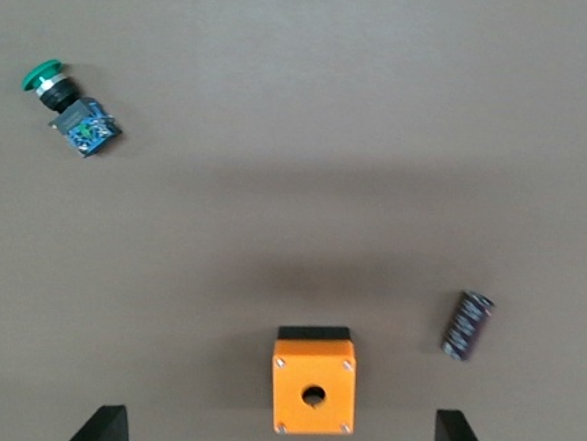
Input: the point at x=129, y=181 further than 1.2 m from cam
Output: no
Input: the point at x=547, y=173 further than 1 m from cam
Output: no
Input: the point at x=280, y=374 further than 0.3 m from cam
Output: yes
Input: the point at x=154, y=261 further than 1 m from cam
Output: no
